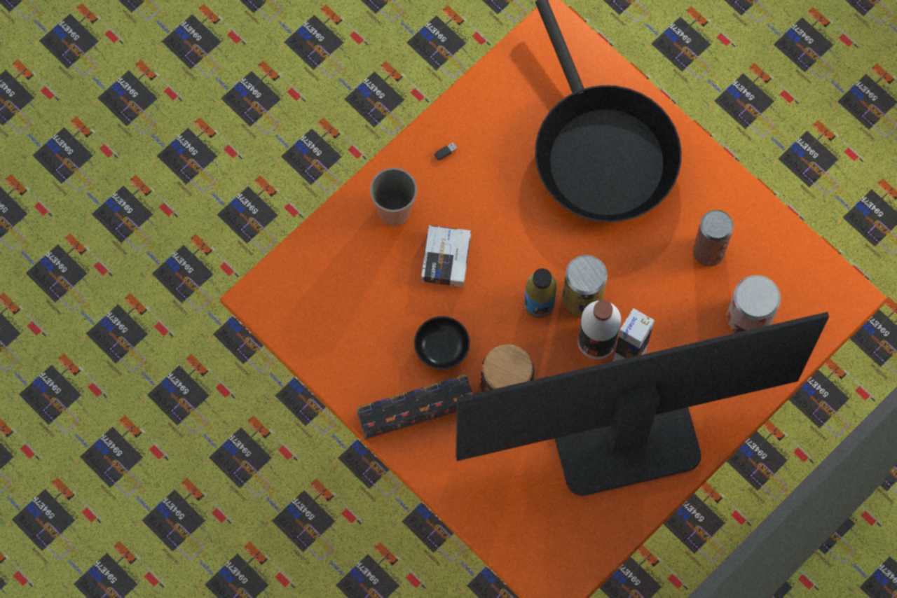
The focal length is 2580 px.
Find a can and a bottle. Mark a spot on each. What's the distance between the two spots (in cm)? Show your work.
Can: at (753, 304), depth: about 406.6 cm
Bottle: at (599, 329), depth: about 402.6 cm
Offset across the image: about 24.8 cm
Depth offset = 406.6 - 402.6 = 4.0 cm
Distance = sqrt(offset across the image^2 + depth offset^2) = sqrt(24.8^2 + 4.0^2) = 25.1 cm
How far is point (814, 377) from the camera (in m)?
5.006
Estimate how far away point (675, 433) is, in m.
4.105
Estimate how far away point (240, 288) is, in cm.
418.7
